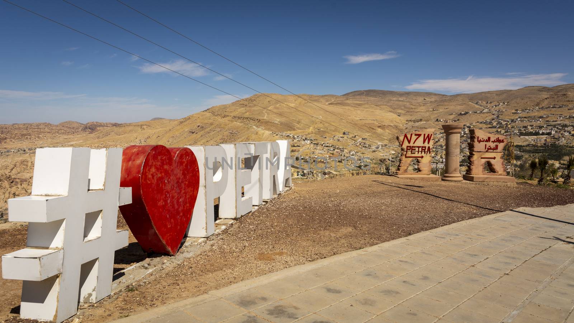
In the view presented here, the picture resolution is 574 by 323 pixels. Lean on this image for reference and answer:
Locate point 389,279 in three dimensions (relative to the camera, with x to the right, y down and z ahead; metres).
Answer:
(1.61, 1.86, 5.89)

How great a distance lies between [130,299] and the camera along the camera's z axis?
5496 mm

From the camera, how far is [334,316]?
4.60 m

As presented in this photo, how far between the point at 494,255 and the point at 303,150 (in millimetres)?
27247

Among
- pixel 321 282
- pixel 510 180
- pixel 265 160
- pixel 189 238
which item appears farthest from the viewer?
pixel 510 180

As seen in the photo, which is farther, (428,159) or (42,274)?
(428,159)

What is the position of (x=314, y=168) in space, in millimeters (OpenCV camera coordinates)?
(1931, 461, 26062)

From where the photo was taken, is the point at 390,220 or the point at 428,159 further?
the point at 428,159

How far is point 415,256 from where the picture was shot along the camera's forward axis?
722cm

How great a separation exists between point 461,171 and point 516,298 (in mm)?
24002

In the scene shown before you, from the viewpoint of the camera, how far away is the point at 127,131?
7481cm

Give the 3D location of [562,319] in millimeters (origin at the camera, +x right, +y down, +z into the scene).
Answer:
(3400, 1951, 4633)

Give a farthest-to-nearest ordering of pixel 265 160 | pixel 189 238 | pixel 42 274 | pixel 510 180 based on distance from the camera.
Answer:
pixel 510 180
pixel 265 160
pixel 189 238
pixel 42 274

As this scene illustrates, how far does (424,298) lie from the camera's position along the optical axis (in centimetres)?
520

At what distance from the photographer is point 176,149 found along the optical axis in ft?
27.0

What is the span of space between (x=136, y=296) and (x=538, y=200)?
1541cm

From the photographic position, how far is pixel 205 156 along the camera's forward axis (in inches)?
363

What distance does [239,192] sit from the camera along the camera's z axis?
11.1m

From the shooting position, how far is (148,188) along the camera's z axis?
6.78 m

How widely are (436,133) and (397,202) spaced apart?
4866 centimetres

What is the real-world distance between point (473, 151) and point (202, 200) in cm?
1486

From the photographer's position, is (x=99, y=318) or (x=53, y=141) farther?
(x=53, y=141)

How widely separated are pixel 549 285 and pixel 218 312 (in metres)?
5.05
